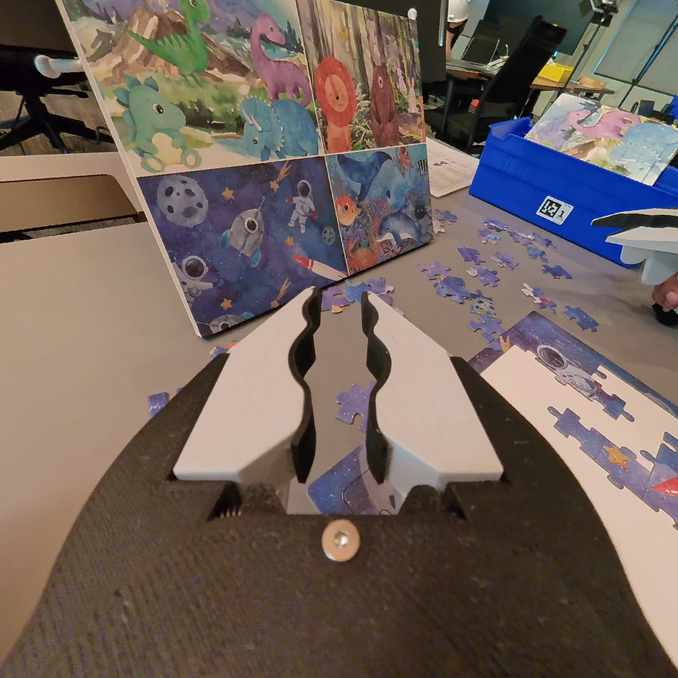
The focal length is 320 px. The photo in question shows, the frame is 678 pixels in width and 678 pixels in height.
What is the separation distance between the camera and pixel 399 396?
0.082m

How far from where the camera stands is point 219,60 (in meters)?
0.205

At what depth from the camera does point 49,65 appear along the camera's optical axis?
0.183 m

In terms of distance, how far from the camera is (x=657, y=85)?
4.270m

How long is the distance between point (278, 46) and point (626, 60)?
7.173 m

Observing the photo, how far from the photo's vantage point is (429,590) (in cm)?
4.6

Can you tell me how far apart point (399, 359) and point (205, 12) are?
0.258m

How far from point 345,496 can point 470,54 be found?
492.2 cm

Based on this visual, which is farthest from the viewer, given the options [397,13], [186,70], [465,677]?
[397,13]

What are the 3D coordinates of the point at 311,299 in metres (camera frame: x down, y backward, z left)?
(-0.016, -0.124, 0.011)

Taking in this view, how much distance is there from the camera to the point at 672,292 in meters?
0.335

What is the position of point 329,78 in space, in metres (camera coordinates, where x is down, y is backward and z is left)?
(-0.222, -0.258, 0.008)

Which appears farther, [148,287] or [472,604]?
[148,287]

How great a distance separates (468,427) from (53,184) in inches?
18.73

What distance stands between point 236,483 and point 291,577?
22mm

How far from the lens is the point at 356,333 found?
273 mm

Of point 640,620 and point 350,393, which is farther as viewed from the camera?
point 350,393

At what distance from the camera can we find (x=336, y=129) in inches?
10.73

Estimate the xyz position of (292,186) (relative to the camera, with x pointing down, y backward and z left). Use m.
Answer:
(-0.127, -0.257, 0.038)

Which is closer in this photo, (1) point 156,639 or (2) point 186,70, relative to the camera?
(1) point 156,639

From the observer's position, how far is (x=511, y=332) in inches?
12.15

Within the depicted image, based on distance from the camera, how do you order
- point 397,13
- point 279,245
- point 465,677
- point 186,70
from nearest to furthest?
point 465,677 → point 186,70 → point 279,245 → point 397,13

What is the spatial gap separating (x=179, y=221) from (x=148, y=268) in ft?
0.321
